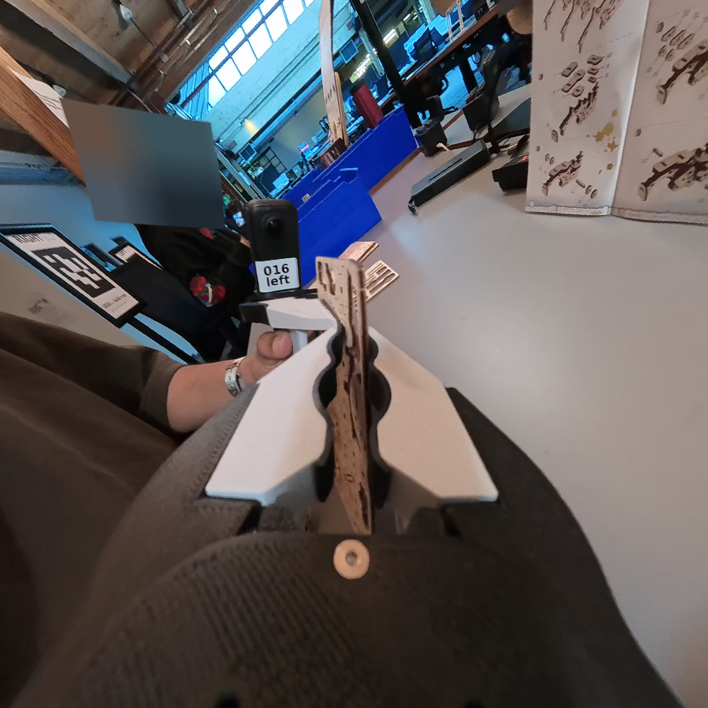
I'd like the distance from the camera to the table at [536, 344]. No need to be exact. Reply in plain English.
The table at [536, 344] is at a depth of 20 centimetres.
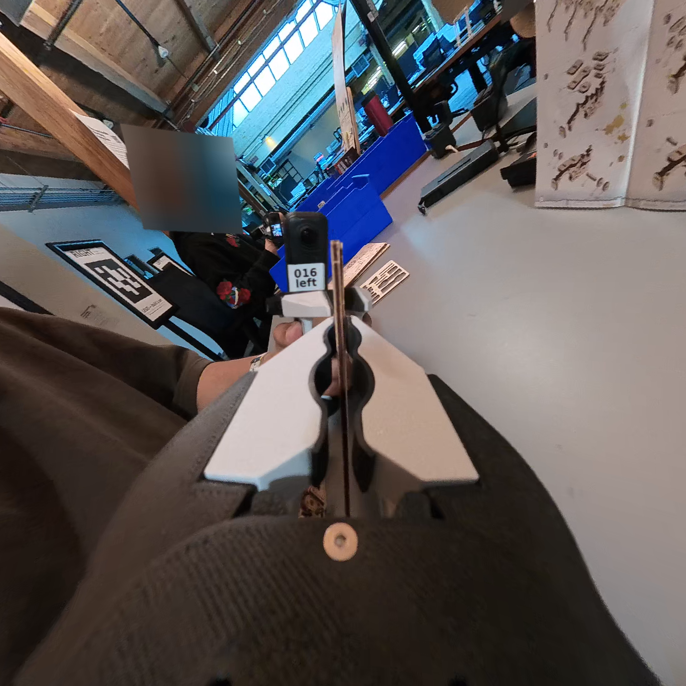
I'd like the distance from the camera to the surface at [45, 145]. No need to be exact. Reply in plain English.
The surface at [45, 145] is at a depth of 345 centimetres.
